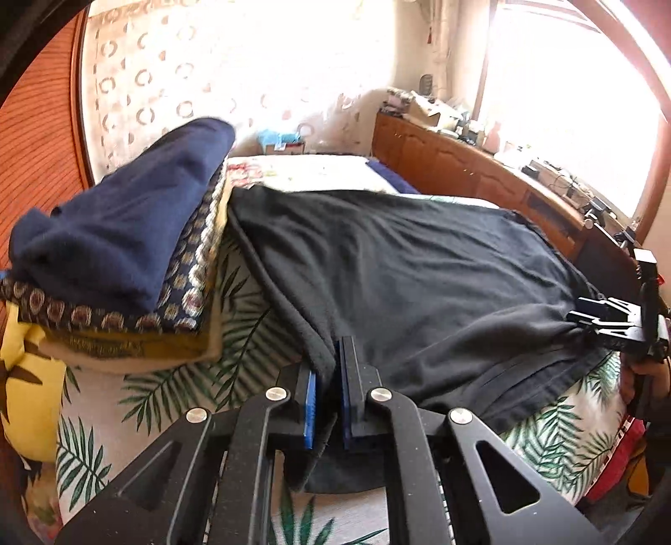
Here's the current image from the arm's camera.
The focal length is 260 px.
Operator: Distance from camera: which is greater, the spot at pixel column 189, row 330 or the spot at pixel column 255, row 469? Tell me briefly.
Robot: Farther: the spot at pixel column 189, row 330
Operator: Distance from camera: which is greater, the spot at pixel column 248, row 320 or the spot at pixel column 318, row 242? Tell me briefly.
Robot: Farther: the spot at pixel column 318, row 242
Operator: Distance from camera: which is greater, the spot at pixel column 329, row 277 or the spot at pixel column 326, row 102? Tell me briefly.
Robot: Farther: the spot at pixel column 326, row 102
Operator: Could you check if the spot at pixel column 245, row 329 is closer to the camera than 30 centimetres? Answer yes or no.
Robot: yes
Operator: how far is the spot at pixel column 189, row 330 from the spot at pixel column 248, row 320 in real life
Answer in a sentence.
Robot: I'd say 6.4 centimetres.
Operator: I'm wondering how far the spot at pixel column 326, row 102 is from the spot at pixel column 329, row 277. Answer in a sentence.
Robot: That's roughly 196.9 centimetres.
